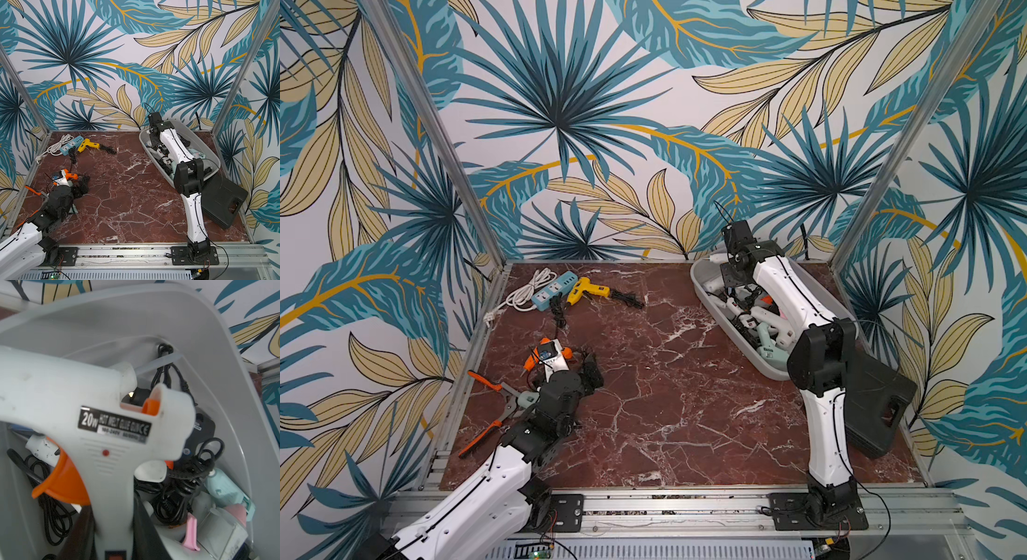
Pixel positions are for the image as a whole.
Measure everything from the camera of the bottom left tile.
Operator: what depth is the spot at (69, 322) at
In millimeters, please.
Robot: It's 160 millimeters away.
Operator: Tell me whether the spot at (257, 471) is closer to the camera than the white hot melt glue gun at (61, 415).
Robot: no
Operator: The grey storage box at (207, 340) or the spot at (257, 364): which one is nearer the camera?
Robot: Looks like the grey storage box at (207, 340).
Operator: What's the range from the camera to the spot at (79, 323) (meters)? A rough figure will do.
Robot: That's 0.17 meters.
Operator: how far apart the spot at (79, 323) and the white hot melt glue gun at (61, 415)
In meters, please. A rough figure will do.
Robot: Just about 0.16 meters.
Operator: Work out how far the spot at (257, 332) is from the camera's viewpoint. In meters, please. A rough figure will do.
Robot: Somewhere near 0.33 meters.
